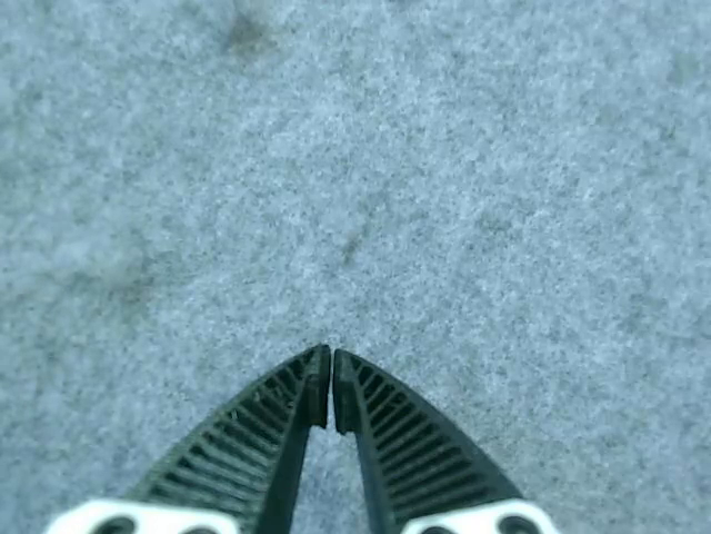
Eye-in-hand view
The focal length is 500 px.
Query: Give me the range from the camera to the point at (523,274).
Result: approximately 145 millimeters
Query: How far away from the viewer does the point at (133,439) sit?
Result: approximately 136 millimeters
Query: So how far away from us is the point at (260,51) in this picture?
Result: approximately 161 millimeters
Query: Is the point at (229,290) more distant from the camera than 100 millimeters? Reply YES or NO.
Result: YES
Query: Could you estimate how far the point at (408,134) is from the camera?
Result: approximately 155 millimeters
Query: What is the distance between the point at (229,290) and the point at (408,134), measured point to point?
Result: approximately 72 millimeters
